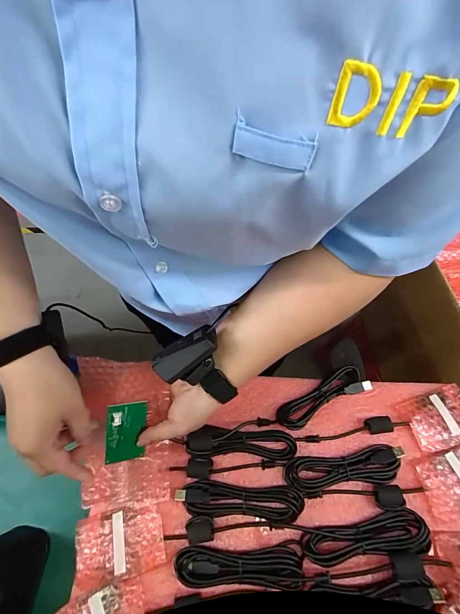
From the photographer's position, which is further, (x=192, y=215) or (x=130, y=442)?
(x=130, y=442)

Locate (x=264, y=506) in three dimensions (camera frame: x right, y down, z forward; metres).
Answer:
(0.043, 0.248, 0.386)

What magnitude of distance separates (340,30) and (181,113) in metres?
0.066

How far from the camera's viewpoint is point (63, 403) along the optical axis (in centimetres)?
30.1

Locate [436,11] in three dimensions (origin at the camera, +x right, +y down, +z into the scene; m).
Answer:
(0.071, -0.102, 0.107)

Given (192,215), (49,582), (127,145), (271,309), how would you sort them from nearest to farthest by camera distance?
1. (127,145)
2. (192,215)
3. (271,309)
4. (49,582)

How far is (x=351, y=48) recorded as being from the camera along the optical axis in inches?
4.48

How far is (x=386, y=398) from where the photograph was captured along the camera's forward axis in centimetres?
46.2

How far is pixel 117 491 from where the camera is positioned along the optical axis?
365mm

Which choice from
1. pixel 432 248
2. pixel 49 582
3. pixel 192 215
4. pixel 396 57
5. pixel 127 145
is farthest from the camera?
pixel 49 582

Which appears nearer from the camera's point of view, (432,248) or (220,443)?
(432,248)

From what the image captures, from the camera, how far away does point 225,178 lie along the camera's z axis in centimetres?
14.9

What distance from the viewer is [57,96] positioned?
0.458 feet

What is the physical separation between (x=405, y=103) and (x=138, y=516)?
0.464 meters

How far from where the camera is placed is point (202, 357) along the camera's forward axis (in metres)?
0.315

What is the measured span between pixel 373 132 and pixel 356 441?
409 millimetres

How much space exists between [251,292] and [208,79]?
0.730 feet

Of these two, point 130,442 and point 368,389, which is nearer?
point 130,442

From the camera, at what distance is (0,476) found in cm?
44.3

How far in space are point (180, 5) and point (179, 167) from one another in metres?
0.056

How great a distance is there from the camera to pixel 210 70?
0.402ft

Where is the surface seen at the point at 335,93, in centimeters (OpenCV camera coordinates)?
(4.2, -8.5, 12.4)

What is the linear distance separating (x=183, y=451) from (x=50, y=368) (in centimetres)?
22.0
